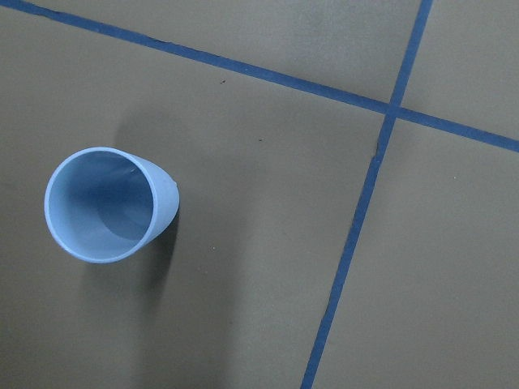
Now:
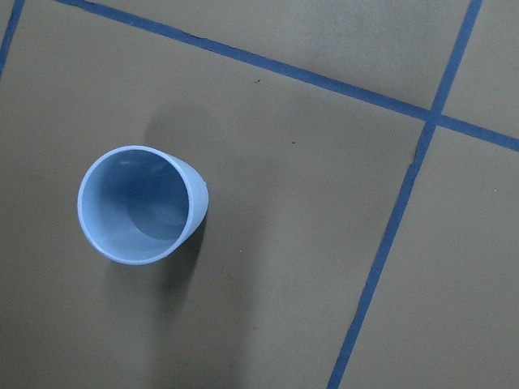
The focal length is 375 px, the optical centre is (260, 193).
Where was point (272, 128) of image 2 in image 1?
[238, 127]
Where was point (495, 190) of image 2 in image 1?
[455, 178]
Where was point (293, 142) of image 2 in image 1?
[260, 139]
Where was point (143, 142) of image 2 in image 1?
[111, 144]
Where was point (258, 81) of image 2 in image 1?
[223, 82]
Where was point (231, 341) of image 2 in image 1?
[208, 337]
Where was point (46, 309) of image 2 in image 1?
[23, 316]
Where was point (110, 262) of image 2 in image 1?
[83, 264]
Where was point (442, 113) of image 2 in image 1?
[401, 105]
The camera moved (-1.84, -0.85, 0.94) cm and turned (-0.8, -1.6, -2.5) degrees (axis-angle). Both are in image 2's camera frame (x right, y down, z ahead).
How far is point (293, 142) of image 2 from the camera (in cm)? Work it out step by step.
Match in image 1: (260, 139)
Lens distortion: small
Corrected for the turn = (260, 139) rotated by (0.8, 1.6, 2.5) degrees = (273, 134)
Shift in x = 273 - 293 = -20 px
Pixels from centre = 273 - 260 = 13 px
Depth = (focal length · move right - pixels from centre · move ahead) / shift = (375 · (-1.84) - 13 · 0.94) / (-20) = (-690 - 12.22) / (-20) = -702.22 / (-20) = 35.1 cm
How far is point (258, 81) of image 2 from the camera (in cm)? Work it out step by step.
Match in image 1: (223, 82)
Lens distortion: small
Corrected for the turn = (223, 82) rotated by (0.8, 1.6, 2.5) degrees = (238, 75)
Shift in x = 238 - 258 = -20 px
Pixels from centre = 238 - 260 = -22 px
Depth = (focal length · move right - pixels from centre · move ahead) / shift = (375 · (-1.84) - (-22) · 0.94) / (-20) = (-690 - (-20.68)) / (-20) = -669.32 / (-20) = 33.5 cm
